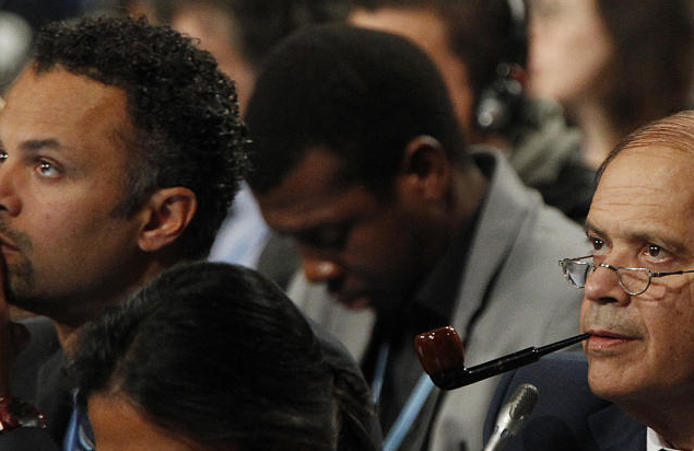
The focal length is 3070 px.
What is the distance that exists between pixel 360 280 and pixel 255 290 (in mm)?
2556

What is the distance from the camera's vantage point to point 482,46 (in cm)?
889

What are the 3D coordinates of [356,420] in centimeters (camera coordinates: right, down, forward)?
(1, 28, 434)

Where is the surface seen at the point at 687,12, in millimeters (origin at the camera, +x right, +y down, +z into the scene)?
(1155, -720, 10430)

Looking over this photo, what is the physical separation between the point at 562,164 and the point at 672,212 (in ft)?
14.0

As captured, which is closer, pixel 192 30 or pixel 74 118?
pixel 74 118

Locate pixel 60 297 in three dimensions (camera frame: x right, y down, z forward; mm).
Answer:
(-516, 129, 5539)

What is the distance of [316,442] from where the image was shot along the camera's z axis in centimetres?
410

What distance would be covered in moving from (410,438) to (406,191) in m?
0.64

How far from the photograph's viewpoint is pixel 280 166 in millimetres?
6654

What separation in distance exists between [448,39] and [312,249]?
2191mm

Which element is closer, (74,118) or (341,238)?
(74,118)

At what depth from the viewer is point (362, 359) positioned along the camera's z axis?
7067mm

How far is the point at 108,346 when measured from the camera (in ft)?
13.7

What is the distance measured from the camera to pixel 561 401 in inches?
201

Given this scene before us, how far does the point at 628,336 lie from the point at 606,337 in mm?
62

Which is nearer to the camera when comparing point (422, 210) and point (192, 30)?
point (422, 210)

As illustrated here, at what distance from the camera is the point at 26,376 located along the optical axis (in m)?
6.02

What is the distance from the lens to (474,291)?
6.74m

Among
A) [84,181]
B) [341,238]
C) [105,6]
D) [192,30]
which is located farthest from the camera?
[105,6]

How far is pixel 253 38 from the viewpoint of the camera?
32.9ft

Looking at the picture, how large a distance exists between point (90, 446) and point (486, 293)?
1.65m

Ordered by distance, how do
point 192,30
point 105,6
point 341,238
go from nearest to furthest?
1. point 341,238
2. point 192,30
3. point 105,6
